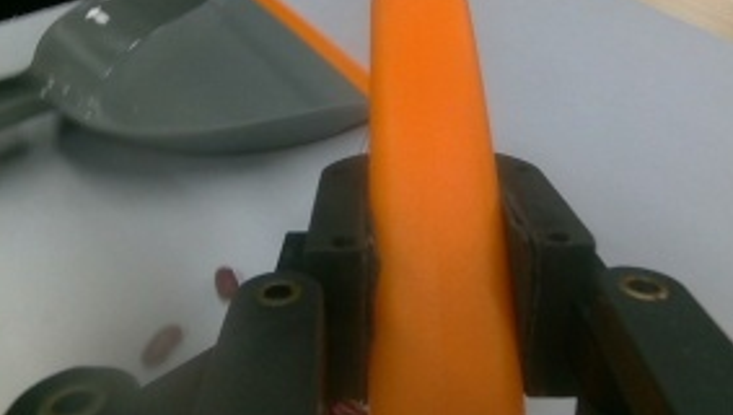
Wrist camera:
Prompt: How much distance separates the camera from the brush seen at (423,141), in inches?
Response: 3.1 in

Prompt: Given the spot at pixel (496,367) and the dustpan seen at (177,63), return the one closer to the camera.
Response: The spot at pixel (496,367)

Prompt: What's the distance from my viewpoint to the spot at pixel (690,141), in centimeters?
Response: 25.8 cm

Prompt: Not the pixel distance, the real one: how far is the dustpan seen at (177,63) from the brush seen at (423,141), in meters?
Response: 0.283 m

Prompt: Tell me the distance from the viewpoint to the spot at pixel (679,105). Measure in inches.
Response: 10.8 in

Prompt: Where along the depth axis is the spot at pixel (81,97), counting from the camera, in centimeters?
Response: 28.0 cm

